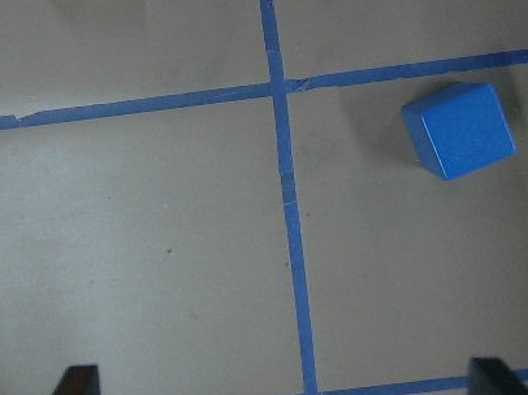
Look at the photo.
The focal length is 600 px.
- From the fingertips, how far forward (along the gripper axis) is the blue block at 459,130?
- 0.23 meters
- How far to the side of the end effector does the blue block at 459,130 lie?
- right: 0.13 meters
